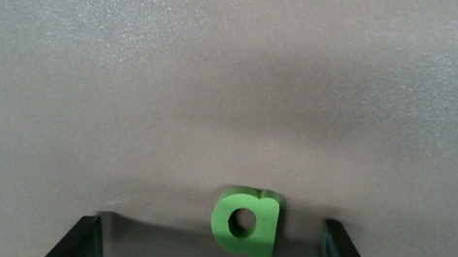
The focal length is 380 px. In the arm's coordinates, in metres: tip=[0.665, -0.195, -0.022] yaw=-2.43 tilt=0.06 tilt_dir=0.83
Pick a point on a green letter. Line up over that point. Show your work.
Green letter: at (253, 242)
Going straight down, the gripper lands at: (212, 237)
Offset right in the picture ~ 0.018 m
Offset up in the picture ~ 0.011 m
Picture right, in the arm's axes = (cos(yaw), sin(yaw)) = (cos(-2.43), sin(-2.43)) = (-0.757, -0.653)
Picture up, in the arm's axes = (-sin(yaw), cos(yaw)) = (0.653, -0.757)
Move = offset right * picture right + offset up * picture up = 0.018 * (-0.757, -0.653) + 0.011 * (0.653, -0.757) = (-0.006, -0.020) m
New position = tip + move = (0.665, -0.195) + (-0.006, -0.020) = (0.659, -0.215) m
Length of the move = sqrt((-0.006)**2 + (-0.020)**2) = 0.021 m
Lined up to begin with (within 0.02 m)? 0.021 >= 0.02, so no
